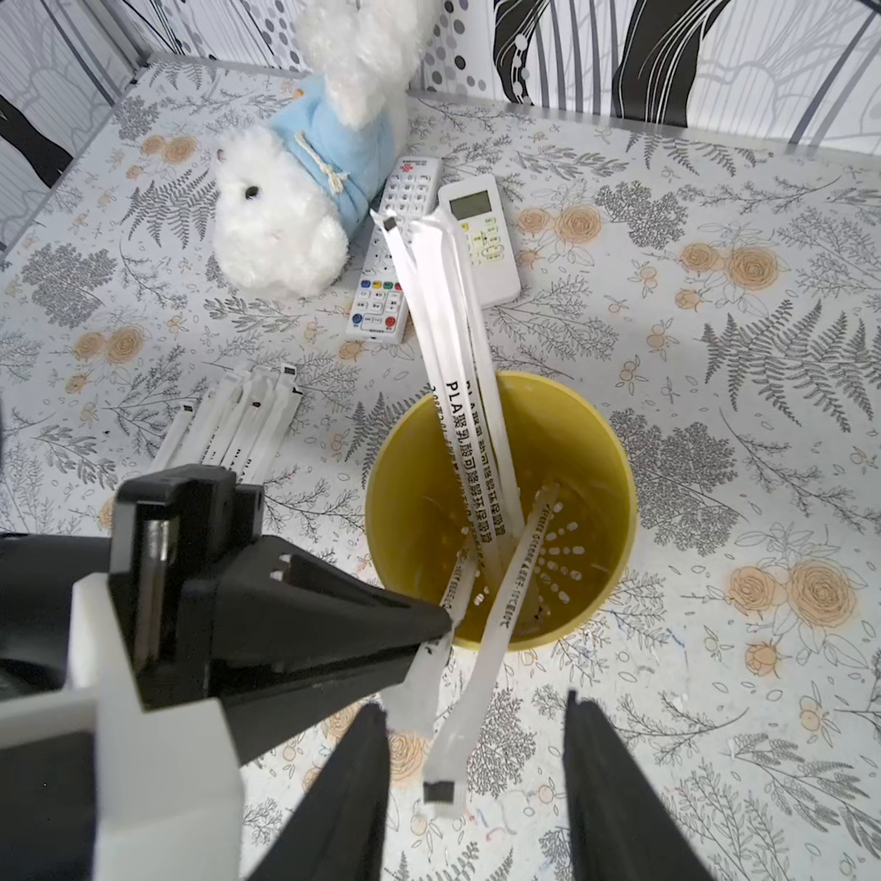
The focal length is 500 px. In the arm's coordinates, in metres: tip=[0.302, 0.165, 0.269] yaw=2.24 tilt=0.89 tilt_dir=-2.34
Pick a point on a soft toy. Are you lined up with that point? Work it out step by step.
Soft toy: pixel (303, 171)
Spot straight below the gripper: (538, 697)
Error right in the image ~ -0.167 m
Error up in the image ~ 0.350 m
Image right, in the arm's axes = (cos(yaw), sin(yaw)) = (cos(2.24), sin(2.24)) = (-0.620, 0.784)
Image up, in the arm's axes = (-sin(yaw), cos(yaw)) = (-0.784, -0.620)
Move = error right * image right + error up * image up = -0.167 * (-0.620, 0.784) + 0.350 * (-0.784, -0.620) = (-0.171, -0.348) m
Target = tip + move = (0.302, 0.165) + (-0.171, -0.348) = (0.131, -0.183) m
Length of the move = sqrt((-0.171)**2 + (-0.348)**2) = 0.388 m
Lined up (within 0.02 m)? 0.388 >= 0.02, so no
